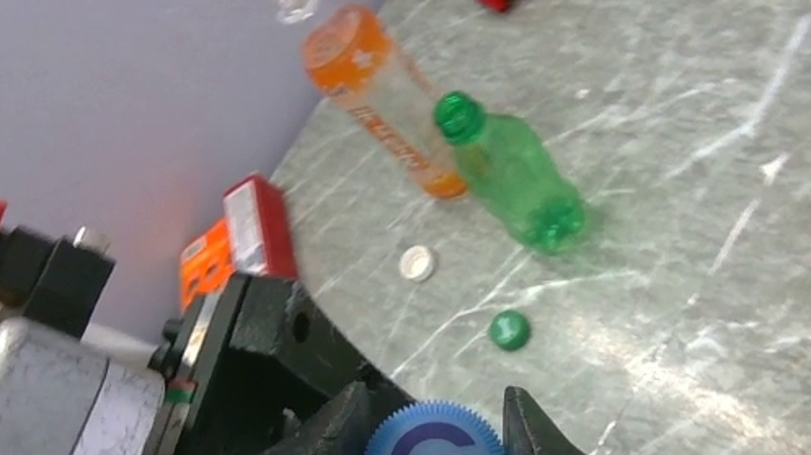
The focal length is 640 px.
(1) Real-world size check: the green cap @ (x=457, y=113) or the green bottle, which is smaller?
Solution: The green cap.
(2) What should the robot do to move the green bottle @ (x=505, y=163) to where the green cap @ (x=457, y=113) is? Give the distances along the camera's left/right, up/down and forward/back.
Solution: Left: 3.0 centimetres, up: 2.5 centimetres and back: 2.2 centimetres.
